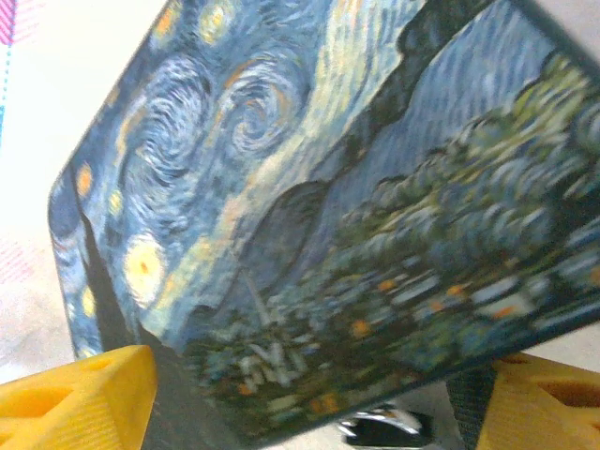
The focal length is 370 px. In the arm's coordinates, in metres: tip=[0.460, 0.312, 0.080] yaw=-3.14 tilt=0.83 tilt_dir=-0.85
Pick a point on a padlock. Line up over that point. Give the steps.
Padlock: pixel (386, 427)
Where the gripper would land: (301, 365)
Offset right in the picture ≈ -0.002 m
Offset up in the picture ≈ -0.034 m
Picture right, in the arm's axes = (cos(yaw), sin(yaw)) = (cos(-3.14), sin(-3.14)) = (-1.000, -0.002)
Picture up, in the arm's axes = (-sin(yaw), cos(yaw)) = (0.002, -1.000)
Move = offset right × picture right + offset up × picture up = -0.002 × (-1.000, -0.002) + (-0.034) × (0.002, -1.000) = (0.002, 0.034) m
Goal = tip + move = (0.460, 0.312) + (0.002, 0.034) = (0.462, 0.346) m
Length of the move = √(0.002² + 0.034²) = 0.034 m
Lined up already (within 0.02 m)? 0.034 ≥ 0.02, so no
